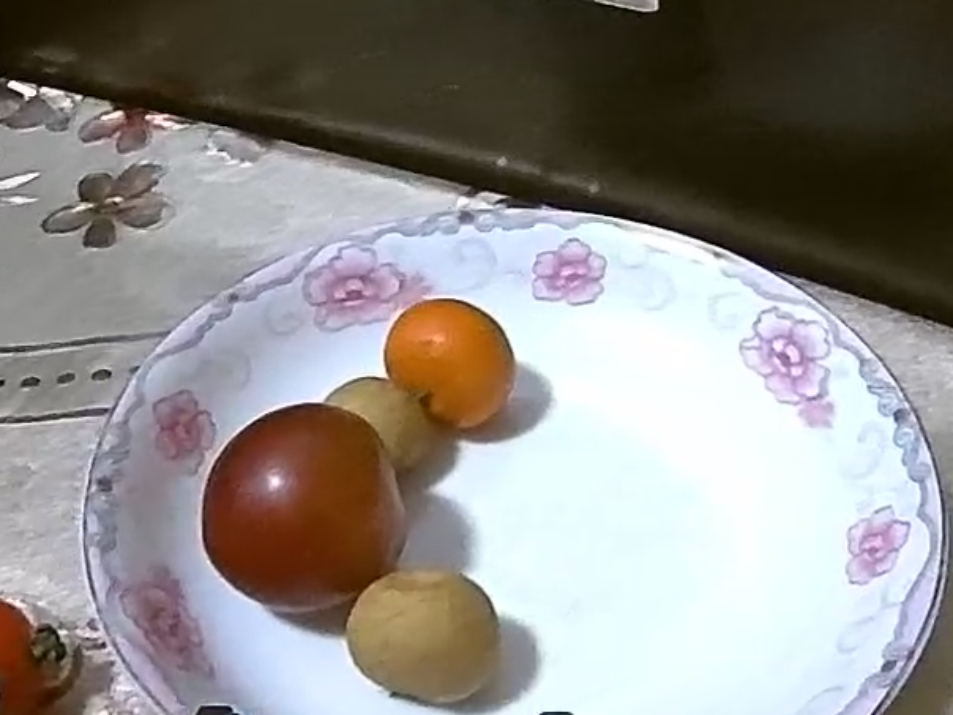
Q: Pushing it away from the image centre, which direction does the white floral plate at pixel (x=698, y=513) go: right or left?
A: Right
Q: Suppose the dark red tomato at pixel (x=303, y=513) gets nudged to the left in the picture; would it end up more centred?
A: No
